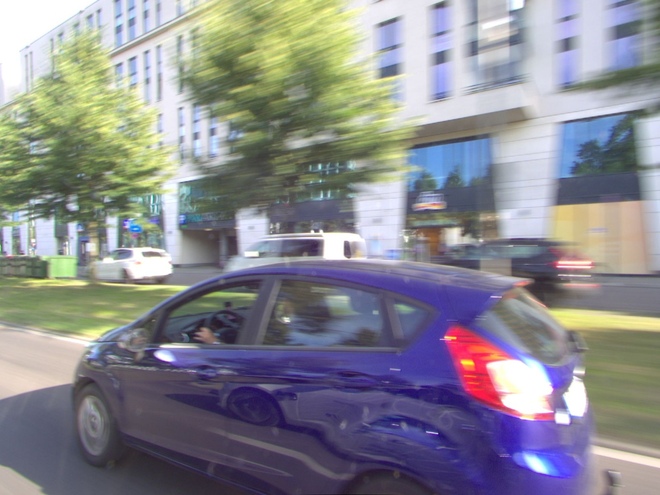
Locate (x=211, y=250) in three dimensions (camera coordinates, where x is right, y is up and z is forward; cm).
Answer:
(-1109, -29, 3846)

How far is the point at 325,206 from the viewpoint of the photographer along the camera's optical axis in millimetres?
26202

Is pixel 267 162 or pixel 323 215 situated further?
pixel 323 215

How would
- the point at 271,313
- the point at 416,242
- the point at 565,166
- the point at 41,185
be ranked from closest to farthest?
1. the point at 271,313
2. the point at 41,185
3. the point at 565,166
4. the point at 416,242

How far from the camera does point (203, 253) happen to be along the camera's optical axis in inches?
1481

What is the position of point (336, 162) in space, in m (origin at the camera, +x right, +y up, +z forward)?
(0.15, 1.91, 9.55)

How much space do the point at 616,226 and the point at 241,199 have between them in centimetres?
1673

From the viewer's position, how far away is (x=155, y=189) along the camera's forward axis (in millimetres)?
16346

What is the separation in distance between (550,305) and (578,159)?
41.5 ft

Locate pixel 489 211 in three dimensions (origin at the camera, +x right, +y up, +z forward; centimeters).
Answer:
(346, 75, 868)

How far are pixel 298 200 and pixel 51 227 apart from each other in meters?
48.2

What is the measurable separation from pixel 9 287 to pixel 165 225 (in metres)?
19.3

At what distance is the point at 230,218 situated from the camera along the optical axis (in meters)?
11.2

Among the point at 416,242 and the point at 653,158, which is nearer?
the point at 653,158

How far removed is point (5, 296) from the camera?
14.2m

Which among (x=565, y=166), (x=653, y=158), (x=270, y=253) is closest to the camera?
(x=270, y=253)

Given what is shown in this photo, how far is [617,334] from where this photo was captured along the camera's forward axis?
20.6 feet

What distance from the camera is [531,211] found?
19130 millimetres

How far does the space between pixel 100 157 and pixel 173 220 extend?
2067 cm

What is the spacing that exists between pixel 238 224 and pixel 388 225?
40.8 feet

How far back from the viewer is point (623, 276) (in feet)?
56.3

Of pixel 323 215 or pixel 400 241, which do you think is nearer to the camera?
pixel 400 241

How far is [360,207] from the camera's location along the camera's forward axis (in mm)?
24533
